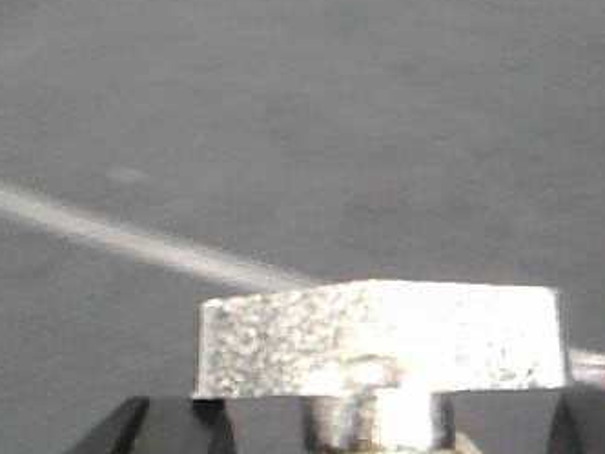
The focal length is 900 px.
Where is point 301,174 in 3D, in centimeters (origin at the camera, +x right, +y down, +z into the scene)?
(-0.1, -4.4, 74.0)

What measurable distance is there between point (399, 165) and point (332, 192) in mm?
64

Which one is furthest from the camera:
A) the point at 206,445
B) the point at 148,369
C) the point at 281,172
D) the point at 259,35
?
the point at 259,35

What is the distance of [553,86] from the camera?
0.79 m

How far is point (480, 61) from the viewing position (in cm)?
83.9

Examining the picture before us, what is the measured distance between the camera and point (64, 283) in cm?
67.9

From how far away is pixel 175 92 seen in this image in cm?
85.5

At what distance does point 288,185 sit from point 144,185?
4.77 inches

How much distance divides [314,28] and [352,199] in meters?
0.28

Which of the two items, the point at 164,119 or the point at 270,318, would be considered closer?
the point at 270,318

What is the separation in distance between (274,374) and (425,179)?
61.9 centimetres

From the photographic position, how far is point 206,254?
675 millimetres

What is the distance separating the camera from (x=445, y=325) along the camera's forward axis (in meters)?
0.11

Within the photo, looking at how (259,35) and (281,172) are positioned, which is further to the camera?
(259,35)

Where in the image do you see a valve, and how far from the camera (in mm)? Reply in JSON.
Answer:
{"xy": [381, 340], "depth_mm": 106}

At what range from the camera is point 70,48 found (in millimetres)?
940

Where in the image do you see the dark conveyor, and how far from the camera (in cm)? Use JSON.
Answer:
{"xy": [270, 35], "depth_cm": 91.7}

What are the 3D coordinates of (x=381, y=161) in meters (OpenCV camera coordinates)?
(0.066, -0.054, 0.741)

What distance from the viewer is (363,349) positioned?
106 millimetres
